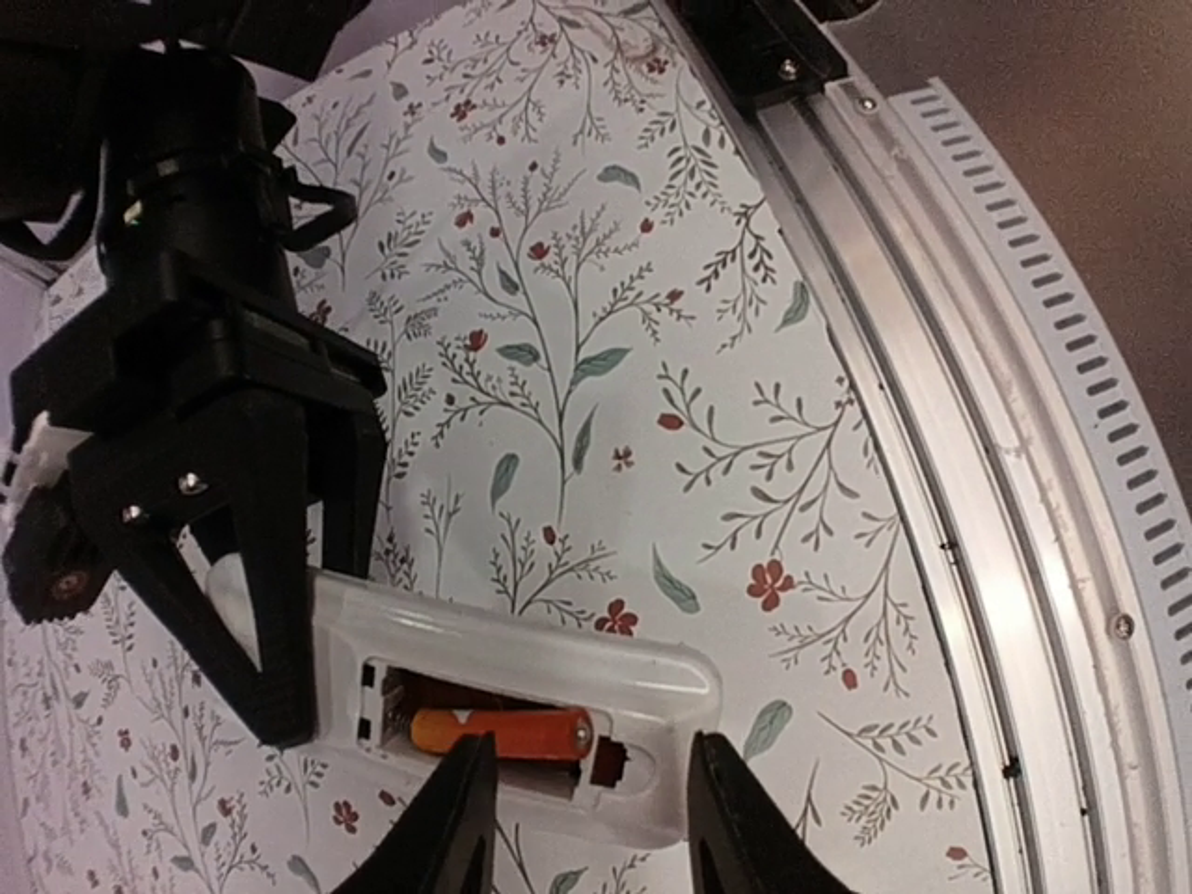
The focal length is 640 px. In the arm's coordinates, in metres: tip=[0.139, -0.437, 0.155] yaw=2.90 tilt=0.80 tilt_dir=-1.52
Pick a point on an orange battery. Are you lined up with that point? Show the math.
Orange battery: at (528, 734)
Going straight down, the gripper lands at: (633, 741)
Error right in the image ≈ -0.022 m
Error up in the image ≈ 0.001 m
Image right, in the arm's axes = (cos(yaw), sin(yaw)) = (cos(2.90), sin(2.90)) = (-0.971, 0.239)
Image up, in the arm's axes = (-sin(yaw), cos(yaw)) = (-0.239, -0.971)
Move = error right × image right + error up × image up = -0.022 × (-0.971, 0.239) + 0.001 × (-0.239, -0.971) = (0.021, -0.006) m
Goal = tip + move = (0.139, -0.437) + (0.021, -0.006) = (0.160, -0.443) m
Distance to move = √(0.021² + (-0.006)²) = 0.022 m
Lined up (within 0.02 m)? 0.022 ≥ 0.02, so no
